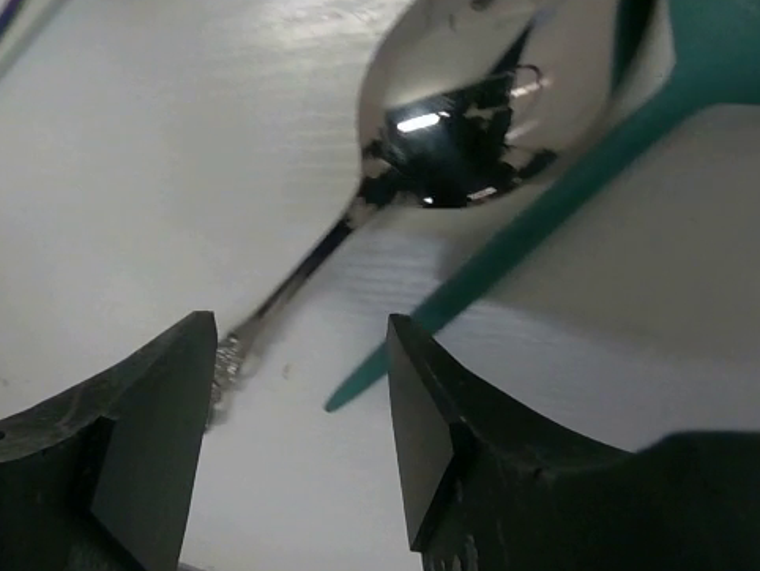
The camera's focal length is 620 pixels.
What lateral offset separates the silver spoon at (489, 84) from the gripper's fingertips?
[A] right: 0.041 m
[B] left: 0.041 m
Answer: A
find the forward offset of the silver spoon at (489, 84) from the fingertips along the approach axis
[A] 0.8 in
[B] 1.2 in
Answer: B
